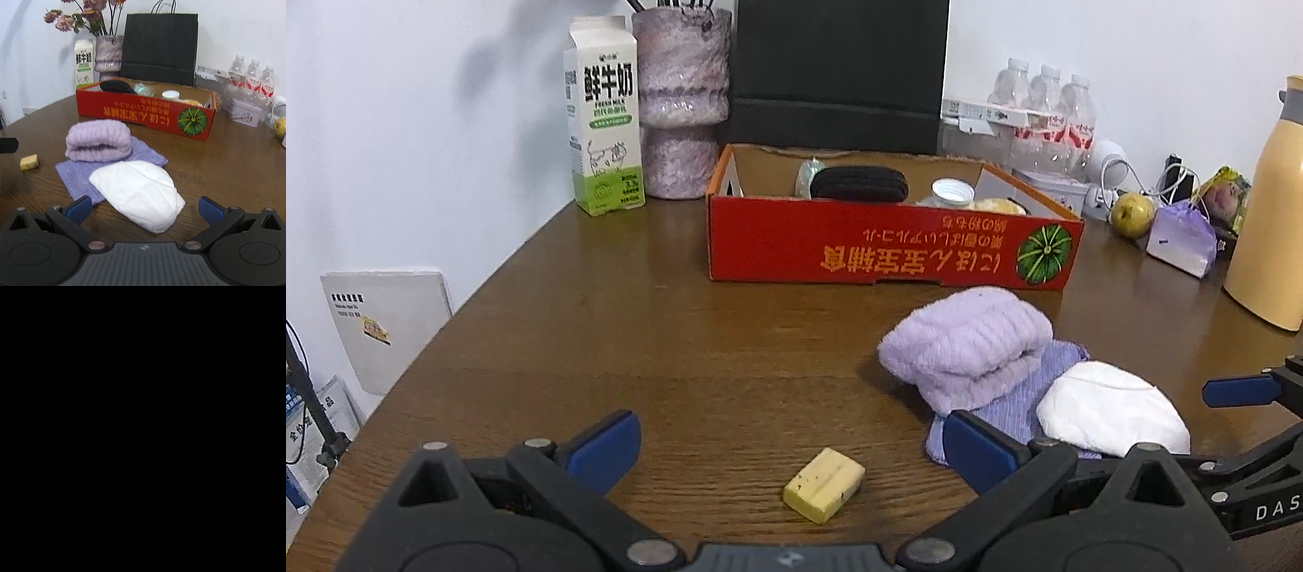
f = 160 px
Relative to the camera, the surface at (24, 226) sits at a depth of 6 cm.
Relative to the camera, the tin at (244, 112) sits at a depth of 43 cm.
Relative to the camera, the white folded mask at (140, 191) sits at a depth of 17 cm.
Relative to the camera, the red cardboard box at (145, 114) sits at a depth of 34 cm.
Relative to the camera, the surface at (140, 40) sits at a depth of 48 cm.
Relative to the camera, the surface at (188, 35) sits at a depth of 41 cm.
